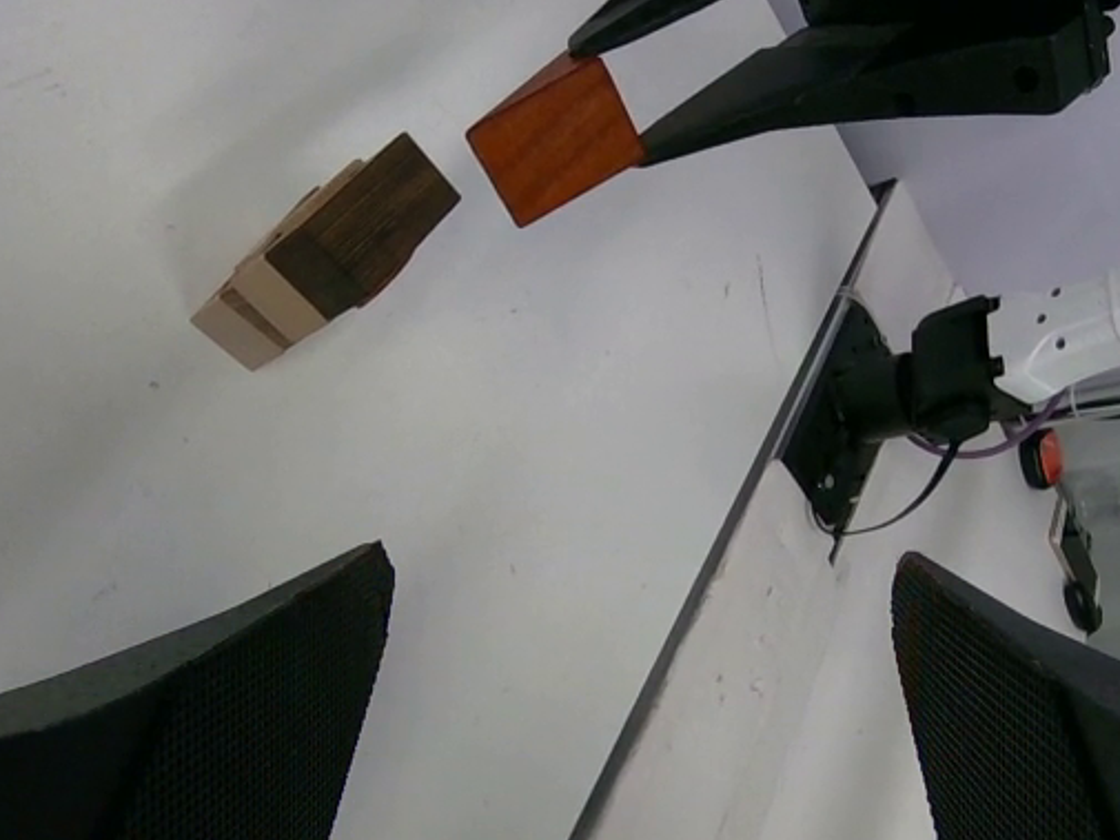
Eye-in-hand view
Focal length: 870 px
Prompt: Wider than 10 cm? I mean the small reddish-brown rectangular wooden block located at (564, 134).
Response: no

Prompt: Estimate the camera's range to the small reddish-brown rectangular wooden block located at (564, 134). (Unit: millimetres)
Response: 230 mm

